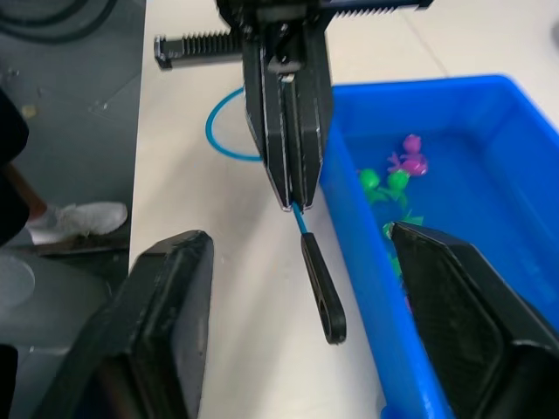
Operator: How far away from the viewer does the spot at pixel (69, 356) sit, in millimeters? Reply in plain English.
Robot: From the viewpoint of this photo, the spot at pixel (69, 356) is 58 mm away.
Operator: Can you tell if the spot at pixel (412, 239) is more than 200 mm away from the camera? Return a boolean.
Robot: False
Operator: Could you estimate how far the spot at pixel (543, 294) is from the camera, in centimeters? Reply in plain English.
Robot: The camera is separated from the spot at pixel (543, 294) by 27.3 cm.
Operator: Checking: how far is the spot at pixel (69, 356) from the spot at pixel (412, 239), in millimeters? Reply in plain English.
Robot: distance from the spot at pixel (69, 356) to the spot at pixel (412, 239) is roughly 78 mm
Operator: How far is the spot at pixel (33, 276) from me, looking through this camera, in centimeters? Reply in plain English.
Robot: Measured from the camera, the spot at pixel (33, 276) is 37.5 cm away.
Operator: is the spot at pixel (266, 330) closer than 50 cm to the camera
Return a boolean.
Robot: True
